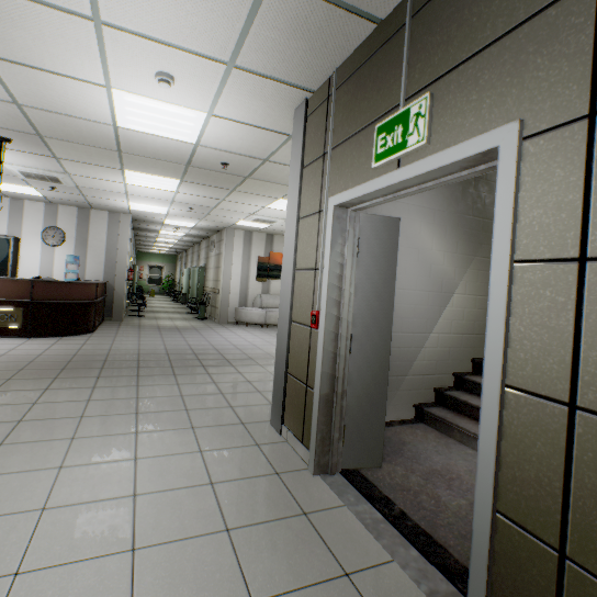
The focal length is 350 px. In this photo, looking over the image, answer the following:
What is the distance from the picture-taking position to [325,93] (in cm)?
303

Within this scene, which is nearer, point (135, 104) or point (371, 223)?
point (371, 223)

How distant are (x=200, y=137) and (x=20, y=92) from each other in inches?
74.8

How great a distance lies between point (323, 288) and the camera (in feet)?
9.13

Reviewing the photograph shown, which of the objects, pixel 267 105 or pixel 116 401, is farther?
pixel 116 401

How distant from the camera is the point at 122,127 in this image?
14.3 feet

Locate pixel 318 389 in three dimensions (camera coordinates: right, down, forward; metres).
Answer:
(0.15, 0.70, 2.76)

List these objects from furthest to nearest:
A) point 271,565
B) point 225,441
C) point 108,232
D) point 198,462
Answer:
point 108,232, point 225,441, point 198,462, point 271,565

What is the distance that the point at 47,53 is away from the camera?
9.57ft

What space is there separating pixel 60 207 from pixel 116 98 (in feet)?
26.3

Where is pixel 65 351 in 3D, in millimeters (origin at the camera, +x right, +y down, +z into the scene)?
(-4120, 925, 6198)

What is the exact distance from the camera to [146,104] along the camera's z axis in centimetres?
370

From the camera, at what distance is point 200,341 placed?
27.1 feet

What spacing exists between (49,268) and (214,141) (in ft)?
26.7

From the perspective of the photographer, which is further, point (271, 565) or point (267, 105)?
point (267, 105)

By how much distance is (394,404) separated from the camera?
162 inches

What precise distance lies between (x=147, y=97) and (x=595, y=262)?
4.03m

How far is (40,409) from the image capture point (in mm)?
3599

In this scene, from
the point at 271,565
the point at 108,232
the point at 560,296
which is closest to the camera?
the point at 560,296

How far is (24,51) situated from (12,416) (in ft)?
10.9

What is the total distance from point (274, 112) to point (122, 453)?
354cm

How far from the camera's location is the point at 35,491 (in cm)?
231

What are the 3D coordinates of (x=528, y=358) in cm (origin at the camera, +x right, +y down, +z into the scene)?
(88, 22, 136)
